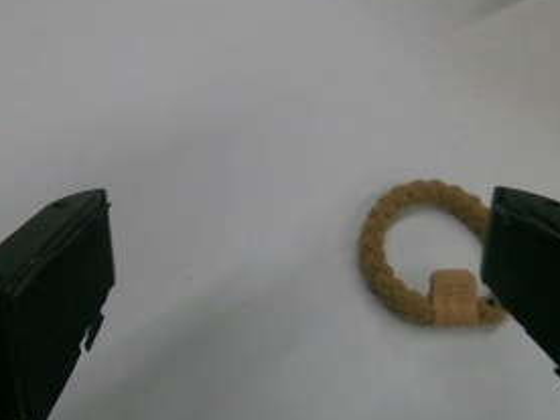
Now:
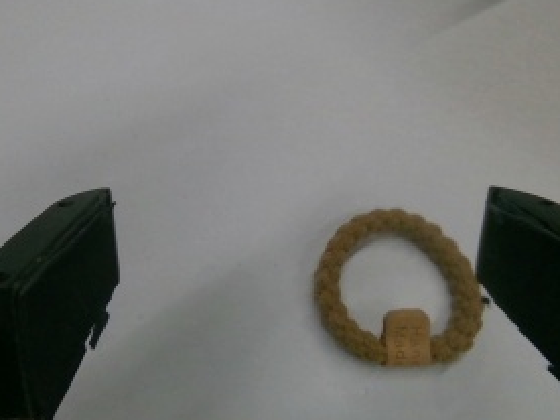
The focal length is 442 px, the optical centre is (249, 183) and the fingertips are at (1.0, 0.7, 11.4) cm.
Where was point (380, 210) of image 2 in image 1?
[420, 180]
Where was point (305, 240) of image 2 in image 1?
[345, 212]
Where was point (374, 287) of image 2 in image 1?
[418, 250]
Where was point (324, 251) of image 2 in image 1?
[367, 218]
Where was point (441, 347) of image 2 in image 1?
[487, 307]
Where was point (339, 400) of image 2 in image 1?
[388, 359]
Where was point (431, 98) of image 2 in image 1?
[459, 84]
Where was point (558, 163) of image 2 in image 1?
out of view
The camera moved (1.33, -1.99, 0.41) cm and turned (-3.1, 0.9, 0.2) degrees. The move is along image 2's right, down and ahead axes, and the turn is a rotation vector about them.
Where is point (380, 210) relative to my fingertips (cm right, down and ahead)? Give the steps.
Same point in image 1: (420, 180)
Lens distortion: small
Corrected for the turn = (420, 180) rotated by (3.1, -0.9, -0.2) degrees = (412, 156)
Parallax in y = 156 - 210 = -54 px
Pixels from centre = 156 - 183 = -27 px
Depth = (focal length * move down - pixels from centre * move ahead) / parallax = (442 * (-1.99) - (-27) * 0.41) / (-54) = (-879.58 - (-11.07)) / (-54) = -868.51 / (-54) = 16.1 cm
Right of the camera = (x - centre x) * depth / focal length = (380 - 249) * 16.1 / 442 = 4.8 cm
Down from the camera = (y - centre y) * depth / focal length = (210 - 183) * 16.1 / 442 = 1.0 cm
Offset = (right, down, depth) - fingertips = (4.8, 1.0, 16.1) - (1.0, 0.7, 11.4) = (3.8, 0.3, 4.7) cm
Is that point where the fingertips would close? no
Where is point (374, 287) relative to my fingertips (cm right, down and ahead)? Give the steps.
Same point in image 1: (418, 250)
Lens distortion: small
Corrected for the turn = (418, 250) rotated by (3.1, -0.9, -0.2) degrees = (409, 225)
Parallax in y = 225 - 287 = -62 px
Pixels from centre = 225 - 183 = 42 px
Depth = (focal length * move down - pixels from centre * move ahead) / parallax = (442 * (-1.99) - 42 * 0.41) / (-62) = (-879.58 - 17.22) / (-62) = -896.8 / (-62) = 14.5 cm
Right of the camera = (x - centre x) * depth / focal length = (374 - 249) * 14.5 / 442 = 4.1 cm
Down from the camera = (y - centre y) * depth / focal length = (287 - 183) * 14.5 / 442 = 3.4 cm
Offset = (right, down, depth) - fingertips = (4.1, 3.4, 14.5) - (1.0, 0.7, 11.4) = (3.1, 2.7, 3.1) cm
Is that point where the fingertips would close? no
